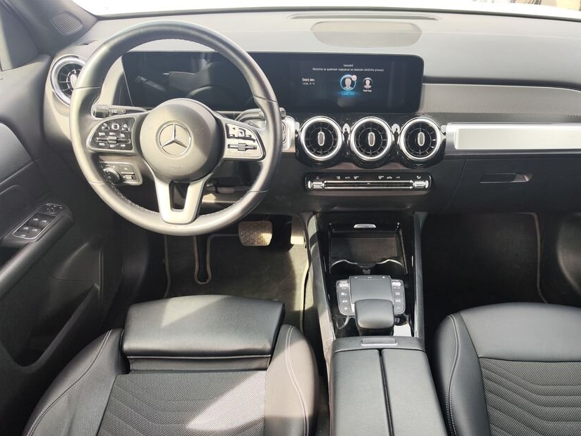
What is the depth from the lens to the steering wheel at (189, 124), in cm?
88.5
